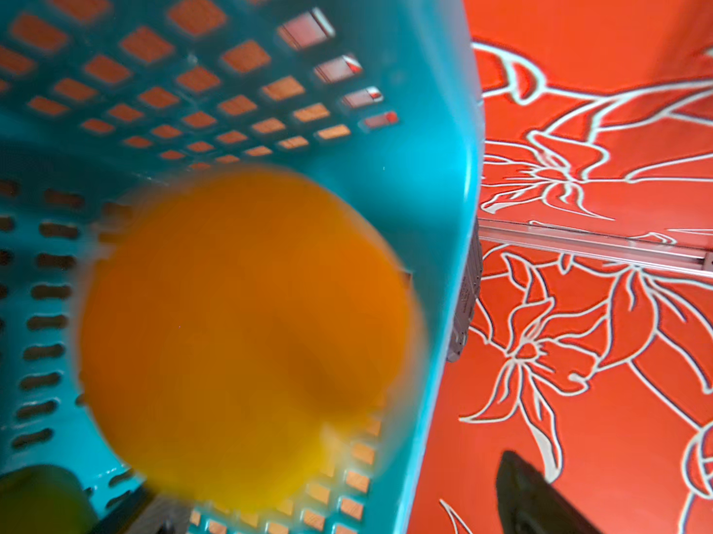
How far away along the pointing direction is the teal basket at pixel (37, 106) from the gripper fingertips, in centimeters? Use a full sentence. Only counting the approach direction, the teal basket at pixel (37, 106) is forward of the fingertip plane by 3.5 cm.
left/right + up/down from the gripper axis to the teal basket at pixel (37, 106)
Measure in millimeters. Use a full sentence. It's 78 mm left and 87 mm up in the gripper's frame.
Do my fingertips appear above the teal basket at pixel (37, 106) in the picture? No.
